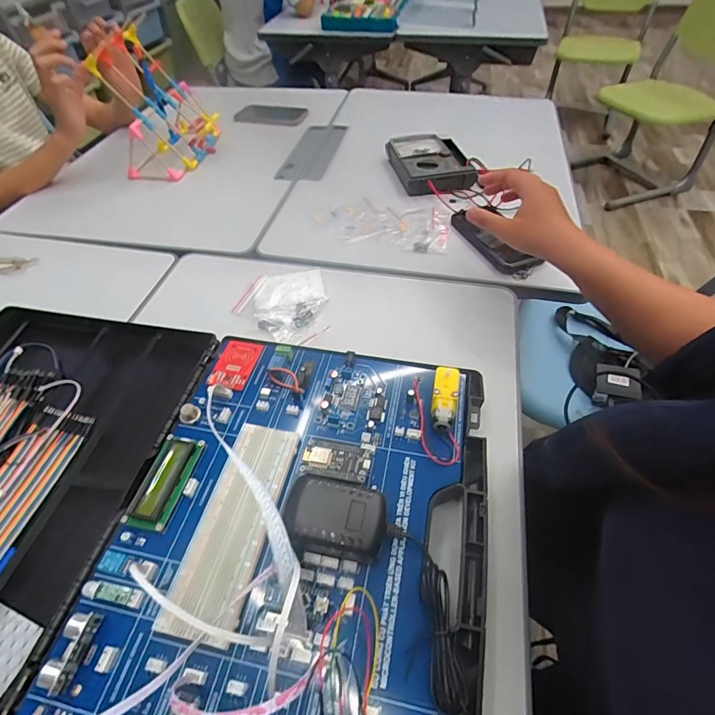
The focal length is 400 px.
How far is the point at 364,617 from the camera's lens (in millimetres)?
289

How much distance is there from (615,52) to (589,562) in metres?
1.853

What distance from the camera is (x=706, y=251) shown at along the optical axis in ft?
4.402

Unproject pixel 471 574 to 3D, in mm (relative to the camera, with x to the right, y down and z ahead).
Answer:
(88, 168, 310)

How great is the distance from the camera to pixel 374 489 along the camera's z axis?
34.3 cm

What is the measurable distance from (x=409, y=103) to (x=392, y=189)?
44.6 cm

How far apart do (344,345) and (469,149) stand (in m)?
0.937

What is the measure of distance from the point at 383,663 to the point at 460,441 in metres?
0.179

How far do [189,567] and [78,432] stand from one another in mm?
207

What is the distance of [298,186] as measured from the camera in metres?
0.740

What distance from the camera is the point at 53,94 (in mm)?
646

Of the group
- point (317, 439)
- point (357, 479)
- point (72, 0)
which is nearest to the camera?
point (357, 479)

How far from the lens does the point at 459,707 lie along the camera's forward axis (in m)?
0.245

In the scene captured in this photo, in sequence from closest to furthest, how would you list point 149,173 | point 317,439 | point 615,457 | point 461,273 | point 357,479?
point 615,457 → point 357,479 → point 317,439 → point 461,273 → point 149,173

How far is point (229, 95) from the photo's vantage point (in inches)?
40.71

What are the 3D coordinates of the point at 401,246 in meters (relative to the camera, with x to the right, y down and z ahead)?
(0.065, -0.165, 0.600)

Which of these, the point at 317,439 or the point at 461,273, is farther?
the point at 461,273

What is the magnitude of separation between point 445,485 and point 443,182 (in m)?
0.517

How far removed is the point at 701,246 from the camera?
4.379ft

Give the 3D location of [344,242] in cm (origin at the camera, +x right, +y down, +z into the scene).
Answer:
(-1.9, -17.5, 61.6)

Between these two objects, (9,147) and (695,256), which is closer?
(9,147)

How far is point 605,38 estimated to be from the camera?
156.1cm

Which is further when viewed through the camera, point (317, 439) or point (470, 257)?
point (470, 257)
